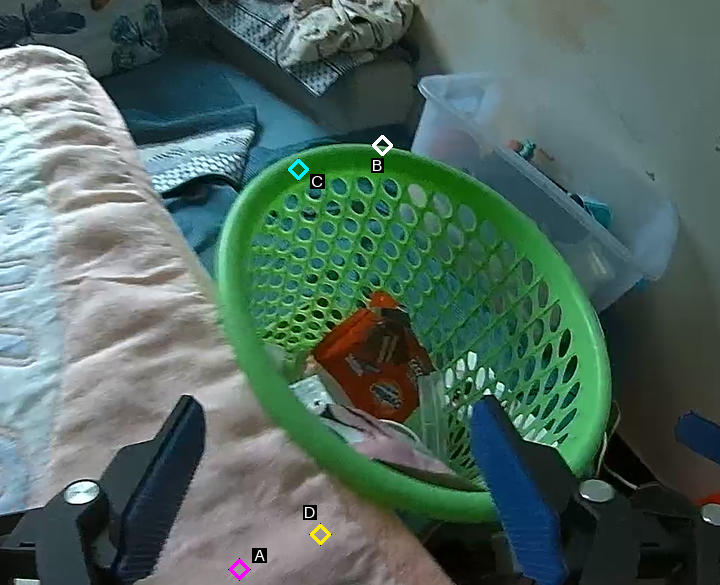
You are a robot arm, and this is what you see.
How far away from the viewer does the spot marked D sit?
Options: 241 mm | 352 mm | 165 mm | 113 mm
165 mm
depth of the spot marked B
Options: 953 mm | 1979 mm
953 mm
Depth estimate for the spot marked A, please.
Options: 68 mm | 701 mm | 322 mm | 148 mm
148 mm
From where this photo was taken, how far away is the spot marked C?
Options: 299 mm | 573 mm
299 mm
